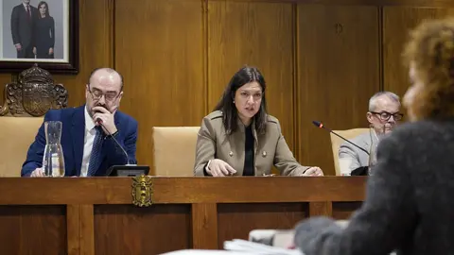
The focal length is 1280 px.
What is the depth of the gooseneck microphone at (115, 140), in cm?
610.0
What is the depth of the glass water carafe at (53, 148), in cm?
508.0
